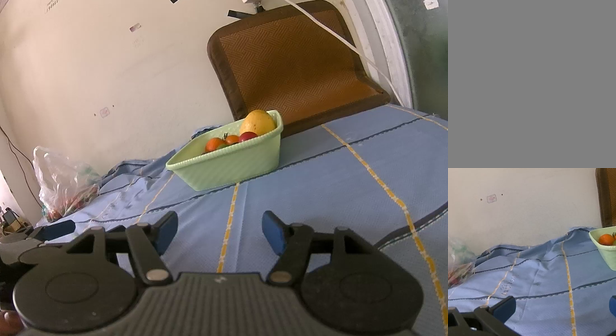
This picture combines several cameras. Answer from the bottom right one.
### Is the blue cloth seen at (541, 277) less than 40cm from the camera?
Yes

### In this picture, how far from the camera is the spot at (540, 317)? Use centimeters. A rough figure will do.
18cm

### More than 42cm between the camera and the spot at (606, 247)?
No

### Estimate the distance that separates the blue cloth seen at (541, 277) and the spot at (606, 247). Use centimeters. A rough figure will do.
14cm

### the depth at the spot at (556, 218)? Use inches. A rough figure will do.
18in

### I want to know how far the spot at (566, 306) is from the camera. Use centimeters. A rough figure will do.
19cm

